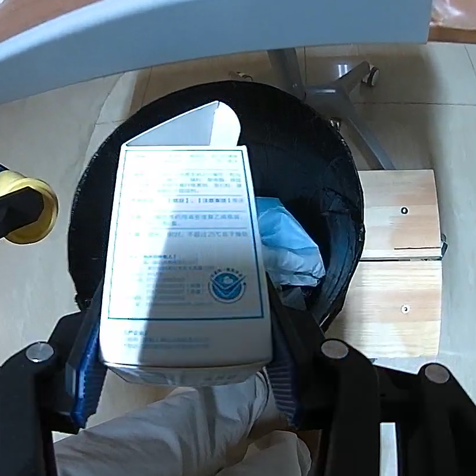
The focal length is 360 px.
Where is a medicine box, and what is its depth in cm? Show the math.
Position in the image: (187, 249)
Edges: (107, 249), (261, 242)
Apparent size = √((261 − 107)² + (249 − 242)²) = 154 px
True size ≈ 4.5 cm
Distance from the camera = focal length × true size ÷ apparent size = 360 × 4.5 ÷ 154 = 10.5 cm
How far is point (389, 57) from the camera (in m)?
0.950
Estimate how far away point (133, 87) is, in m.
1.275
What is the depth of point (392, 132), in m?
0.869
